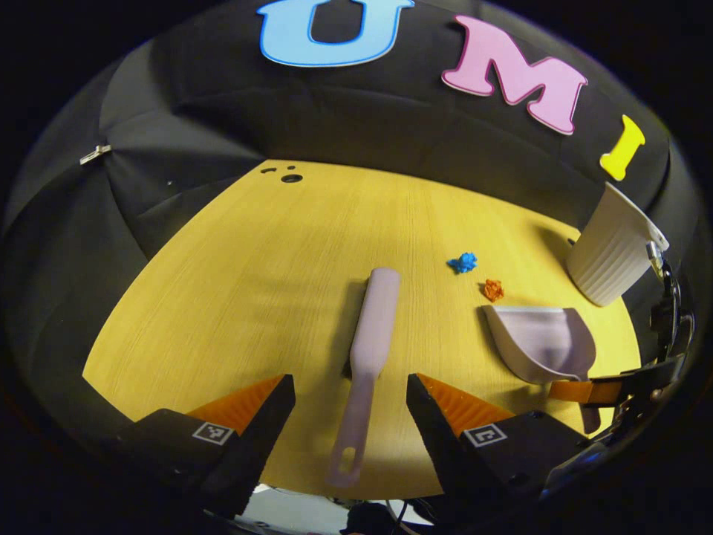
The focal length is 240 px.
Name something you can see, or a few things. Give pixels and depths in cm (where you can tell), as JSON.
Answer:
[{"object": "pale lilac small broom", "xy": [369, 349], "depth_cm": 20.0}, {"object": "yellow wooden desktop", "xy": [259, 282], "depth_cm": 29.9}, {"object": "dustpan", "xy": [541, 342], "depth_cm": 26.8}, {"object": "blue scrap", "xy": [463, 262], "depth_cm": 35.3}, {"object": "bin", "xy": [608, 256]}, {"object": "orange scrap", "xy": [493, 290], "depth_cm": 32.9}]

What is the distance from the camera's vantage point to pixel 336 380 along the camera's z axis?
0.721 feet

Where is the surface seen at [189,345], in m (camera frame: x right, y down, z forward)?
(-0.195, 0.102, 0.213)

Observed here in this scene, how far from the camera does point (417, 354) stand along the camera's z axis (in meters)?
0.252

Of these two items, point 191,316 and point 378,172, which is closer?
point 191,316

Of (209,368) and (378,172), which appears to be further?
(378,172)

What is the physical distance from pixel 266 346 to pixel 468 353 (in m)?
0.243

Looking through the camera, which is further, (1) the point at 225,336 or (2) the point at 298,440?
(1) the point at 225,336

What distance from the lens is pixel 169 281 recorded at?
271mm

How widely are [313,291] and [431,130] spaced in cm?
48.5

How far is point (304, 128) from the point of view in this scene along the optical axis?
1.602 feet

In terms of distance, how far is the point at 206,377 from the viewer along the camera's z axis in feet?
0.629

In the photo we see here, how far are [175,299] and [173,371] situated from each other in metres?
0.116

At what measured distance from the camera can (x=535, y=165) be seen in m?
0.437

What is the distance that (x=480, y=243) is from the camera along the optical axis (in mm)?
422

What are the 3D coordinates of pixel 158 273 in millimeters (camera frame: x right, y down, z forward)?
(-307, 7, 276)

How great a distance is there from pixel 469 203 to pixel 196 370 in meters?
0.659

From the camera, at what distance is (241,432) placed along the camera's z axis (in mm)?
67
